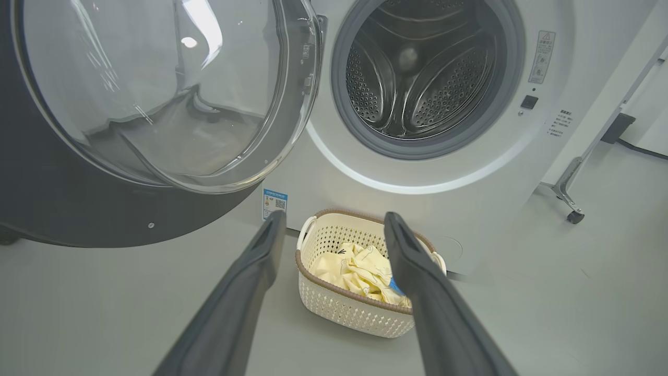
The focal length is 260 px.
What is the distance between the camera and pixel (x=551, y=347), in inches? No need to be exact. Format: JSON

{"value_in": 23}

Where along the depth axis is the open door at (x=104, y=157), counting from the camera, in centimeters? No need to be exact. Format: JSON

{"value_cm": 23}

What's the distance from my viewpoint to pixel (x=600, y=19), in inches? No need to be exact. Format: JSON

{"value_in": 14}

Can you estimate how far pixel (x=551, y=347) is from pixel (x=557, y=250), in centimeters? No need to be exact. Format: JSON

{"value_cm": 44}

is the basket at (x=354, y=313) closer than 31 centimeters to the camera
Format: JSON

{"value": false}

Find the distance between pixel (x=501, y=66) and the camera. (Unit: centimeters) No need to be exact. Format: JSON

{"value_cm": 43}

